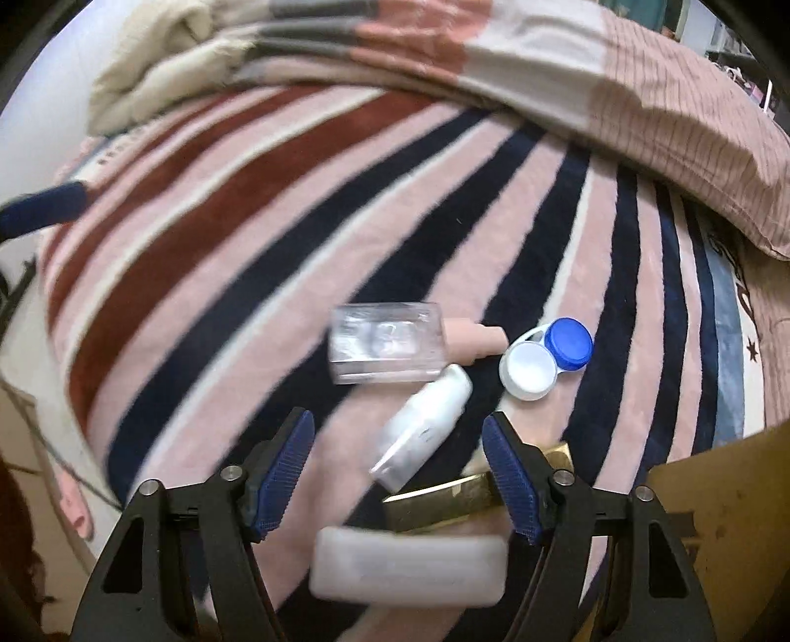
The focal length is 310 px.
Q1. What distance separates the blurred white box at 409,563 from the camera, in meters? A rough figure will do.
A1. approximately 0.10 m

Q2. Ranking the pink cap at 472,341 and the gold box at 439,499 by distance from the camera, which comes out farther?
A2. the pink cap

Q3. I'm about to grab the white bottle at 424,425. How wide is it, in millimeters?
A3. approximately 23 mm

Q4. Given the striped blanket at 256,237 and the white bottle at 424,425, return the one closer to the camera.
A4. the white bottle

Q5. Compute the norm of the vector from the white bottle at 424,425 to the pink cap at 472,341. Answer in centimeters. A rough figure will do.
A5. approximately 5 cm

